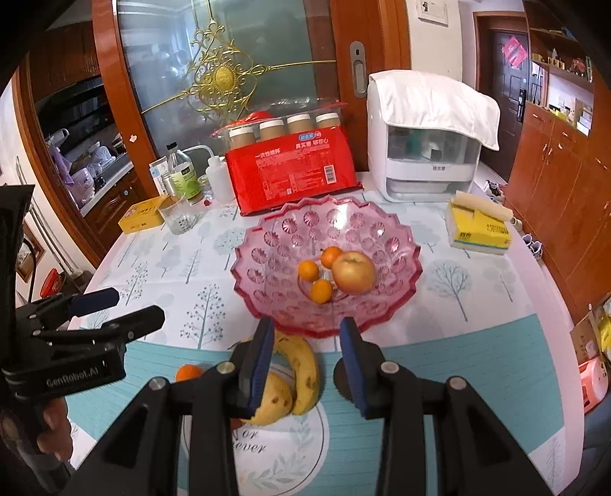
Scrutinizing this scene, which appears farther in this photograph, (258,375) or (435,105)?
(435,105)

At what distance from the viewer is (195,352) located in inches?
12.40

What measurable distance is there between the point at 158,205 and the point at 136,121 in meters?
0.308

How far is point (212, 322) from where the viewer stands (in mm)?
350

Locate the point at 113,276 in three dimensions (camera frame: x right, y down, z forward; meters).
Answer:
(-0.514, 0.037, 0.462)

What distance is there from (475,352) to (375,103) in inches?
18.48

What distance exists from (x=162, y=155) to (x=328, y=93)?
1.820 feet

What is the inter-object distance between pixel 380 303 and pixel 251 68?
0.628 m

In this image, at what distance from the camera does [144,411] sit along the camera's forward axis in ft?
0.165

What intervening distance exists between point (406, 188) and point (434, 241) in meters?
0.148

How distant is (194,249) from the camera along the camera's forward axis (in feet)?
1.579

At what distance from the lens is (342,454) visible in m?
0.203

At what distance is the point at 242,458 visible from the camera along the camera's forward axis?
20.6 centimetres

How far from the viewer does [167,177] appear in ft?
1.865

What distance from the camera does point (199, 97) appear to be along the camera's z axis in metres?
0.486

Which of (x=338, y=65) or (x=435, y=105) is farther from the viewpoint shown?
(x=338, y=65)

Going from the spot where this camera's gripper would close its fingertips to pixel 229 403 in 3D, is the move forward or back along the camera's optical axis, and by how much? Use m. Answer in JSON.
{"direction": "back", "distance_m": 0.064}

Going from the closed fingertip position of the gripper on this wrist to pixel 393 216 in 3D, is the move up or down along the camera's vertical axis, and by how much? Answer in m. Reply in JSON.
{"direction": "up", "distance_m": 0.113}

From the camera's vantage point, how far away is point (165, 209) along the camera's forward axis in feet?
1.552

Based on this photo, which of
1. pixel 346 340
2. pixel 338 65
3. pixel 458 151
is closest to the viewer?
pixel 346 340

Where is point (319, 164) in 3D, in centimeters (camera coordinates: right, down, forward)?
(2.9, -21.8, 48.7)

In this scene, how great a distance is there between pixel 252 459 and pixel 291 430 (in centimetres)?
6.5

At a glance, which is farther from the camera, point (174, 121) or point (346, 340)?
point (174, 121)

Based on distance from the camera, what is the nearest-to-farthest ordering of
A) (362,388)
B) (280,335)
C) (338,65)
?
(362,388), (280,335), (338,65)

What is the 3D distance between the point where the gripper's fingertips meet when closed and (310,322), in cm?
15.7

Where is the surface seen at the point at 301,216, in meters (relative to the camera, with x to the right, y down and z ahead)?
(-0.009, -0.085, 0.427)

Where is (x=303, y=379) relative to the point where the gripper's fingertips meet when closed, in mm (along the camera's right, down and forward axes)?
(-4, 102, 122)
